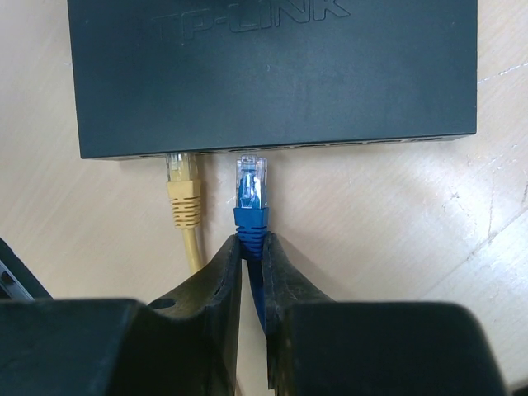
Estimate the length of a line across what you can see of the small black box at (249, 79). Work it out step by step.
True size ≈ 16.1 cm
Endpoints: (74, 79), (476, 79)
Size in pixels = 476 - 74 = 402 px
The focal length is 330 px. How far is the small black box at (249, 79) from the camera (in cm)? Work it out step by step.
Distance from the camera = focal length · true size / size in pixels = 330 · 16.1 / 402 = 13.2 cm
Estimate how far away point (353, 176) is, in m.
0.145
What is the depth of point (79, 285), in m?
0.180
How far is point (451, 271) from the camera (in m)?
0.139
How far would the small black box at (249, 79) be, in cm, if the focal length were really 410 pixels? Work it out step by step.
Distance from the camera = focal length · true size / size in pixels = 410 · 16.1 / 402 = 16.4 cm
